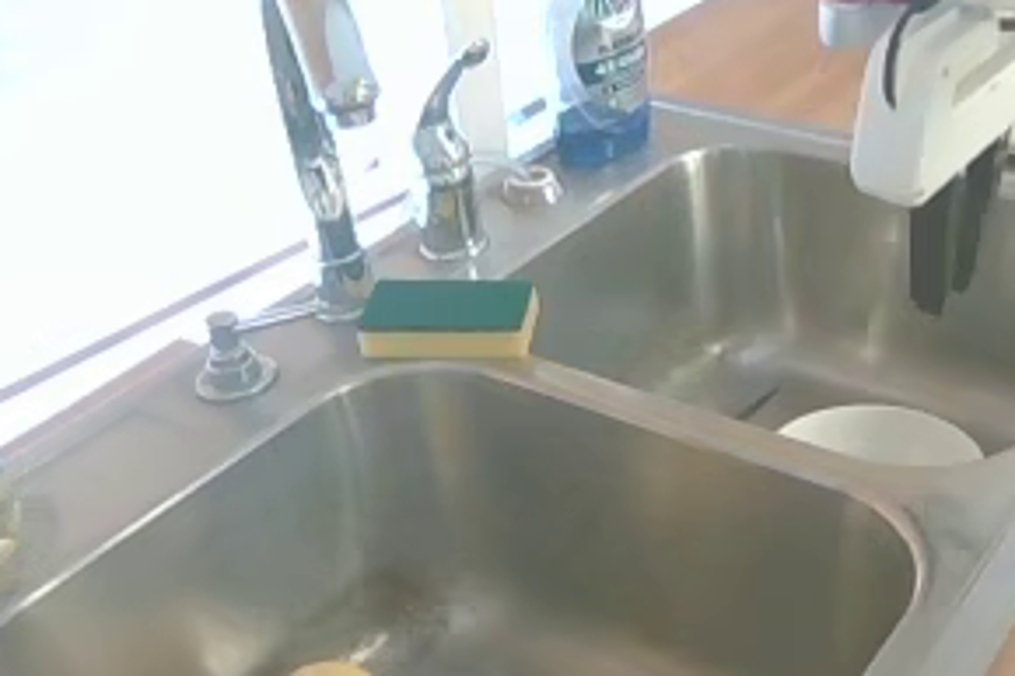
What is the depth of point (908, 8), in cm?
59.8
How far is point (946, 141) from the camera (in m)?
0.641
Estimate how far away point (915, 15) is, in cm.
59.9
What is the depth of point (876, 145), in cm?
62.7
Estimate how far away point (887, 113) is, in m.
0.619
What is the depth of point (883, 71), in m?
0.605
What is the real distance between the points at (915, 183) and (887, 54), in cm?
6.1
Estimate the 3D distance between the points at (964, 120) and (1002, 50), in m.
0.048
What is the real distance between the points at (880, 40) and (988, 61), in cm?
7.2
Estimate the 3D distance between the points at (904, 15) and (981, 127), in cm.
9.8
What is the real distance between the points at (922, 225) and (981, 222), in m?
0.062
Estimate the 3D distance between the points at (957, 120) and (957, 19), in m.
0.046
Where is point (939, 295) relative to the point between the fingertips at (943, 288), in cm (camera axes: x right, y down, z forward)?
-0.7, 0.6, -3.2
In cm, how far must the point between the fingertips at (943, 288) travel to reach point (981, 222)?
4.2
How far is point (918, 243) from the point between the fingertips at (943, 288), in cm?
5.5
